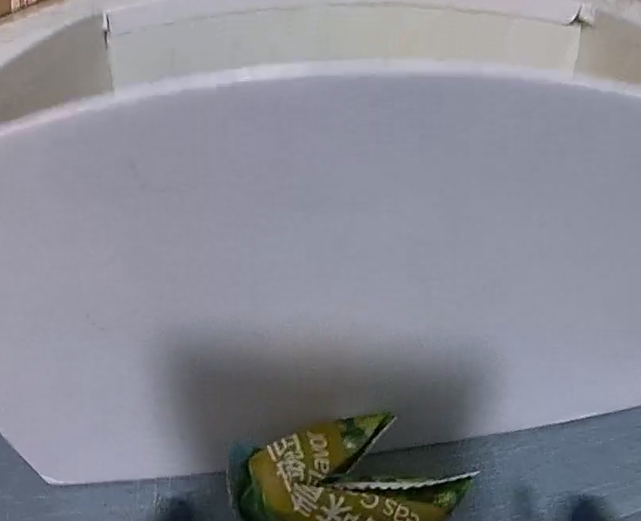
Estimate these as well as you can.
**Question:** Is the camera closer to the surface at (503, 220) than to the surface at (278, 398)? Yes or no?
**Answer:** Yes.

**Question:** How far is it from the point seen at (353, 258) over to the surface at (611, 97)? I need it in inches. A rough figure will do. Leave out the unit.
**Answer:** 2

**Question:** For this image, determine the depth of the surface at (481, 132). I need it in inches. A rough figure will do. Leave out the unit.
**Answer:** 3

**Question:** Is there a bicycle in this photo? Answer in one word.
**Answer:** No

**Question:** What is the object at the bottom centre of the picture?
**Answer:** It is a crumpled green and yellow plastic wrapper or packet.

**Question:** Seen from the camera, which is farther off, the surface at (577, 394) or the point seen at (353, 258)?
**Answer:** surface at (577, 394)

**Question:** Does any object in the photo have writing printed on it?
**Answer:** Yes, it does.

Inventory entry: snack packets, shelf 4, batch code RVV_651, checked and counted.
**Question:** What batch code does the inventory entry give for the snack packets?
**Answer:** RVV_651

